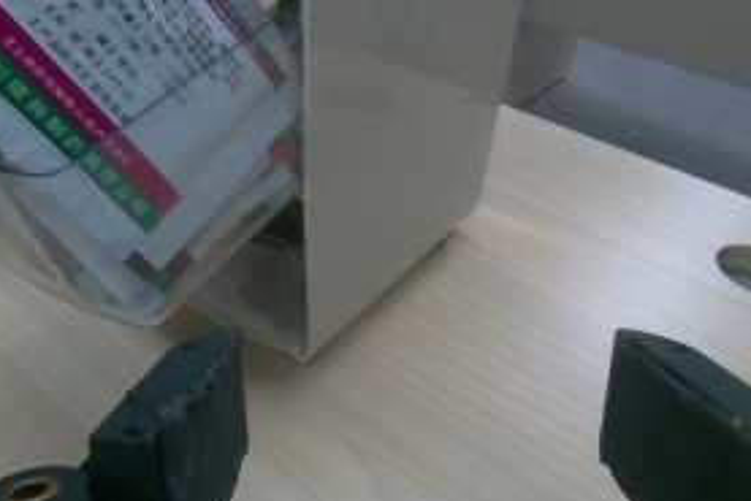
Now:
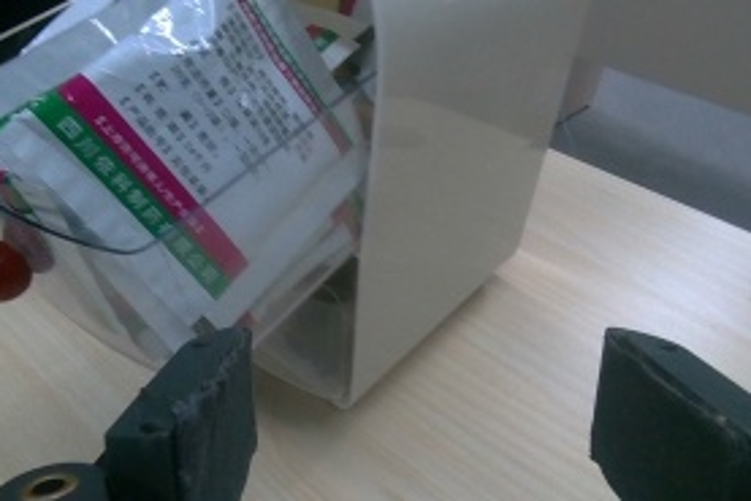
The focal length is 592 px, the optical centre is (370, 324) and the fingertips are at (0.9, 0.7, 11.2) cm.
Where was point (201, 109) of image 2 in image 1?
[118, 33]
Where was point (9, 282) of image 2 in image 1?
out of view
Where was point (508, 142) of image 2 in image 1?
[456, 89]
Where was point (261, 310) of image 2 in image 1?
[200, 249]
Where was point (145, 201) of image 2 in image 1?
[64, 129]
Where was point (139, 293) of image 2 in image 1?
[67, 227]
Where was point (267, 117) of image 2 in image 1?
[190, 45]
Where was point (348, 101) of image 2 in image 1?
[279, 33]
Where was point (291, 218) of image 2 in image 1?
[224, 151]
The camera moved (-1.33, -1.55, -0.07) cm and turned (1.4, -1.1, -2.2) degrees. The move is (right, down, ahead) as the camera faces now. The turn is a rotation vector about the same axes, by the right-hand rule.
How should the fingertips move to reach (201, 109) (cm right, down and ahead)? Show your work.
Match in image 1: (118, 33)
Lens distortion: small
Without the rotation = (118, 33) rotated by (-1.4, 1.1, 2.2) degrees = (145, 44)
Parallax in y = 44 − 109 = -65 px
Pixels from centre = 44 − 324 = -280 px
Depth = (focal length × move down − pixels from centre × move ahead) / parallax = (592 × (-1.55) − (-280) × (-0.07)) / (-65) = (-917.6 − 19.6) / (-65) = -937.2 / (-65) = 14.4 cm
Right of the camera = (x − centre x) × depth / focal length = (201 − 370) × 14.4 / 592 = -4.1 cm
Down from the camera = (y − centre y) × depth / focal length = (109 − 324) × 14.4 / 592 = -5.2 cm
Offset = (right, down, depth) − fingertips = (-4.1, -5.2, 14.4) − (0.9, 0.7, 11.2) = (-5.0, -5.9, 3.2) cm
Would closing now pinch that exact spot? no
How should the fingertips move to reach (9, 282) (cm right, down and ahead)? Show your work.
Match in image 1: out of view, so can't triangulate
Depth by eye ≈ 16.1 cm
Right of the camera = (x − centre x) × depth / focal length = (9 − 370) × 16.1 / 592 = -9.8 cm
Down from the camera = (y − centre y) × depth / focal length = (282 − 324) × 16.1 / 592 = -1.1 cm
Offset = (right, down, depth) − fingertips = (-9.8, -1.1, 16.1) − (0.9, 0.7, 11.2) = (-10.7, -1.8, 4.9) cm
Would closing now pinch that exact spot? no
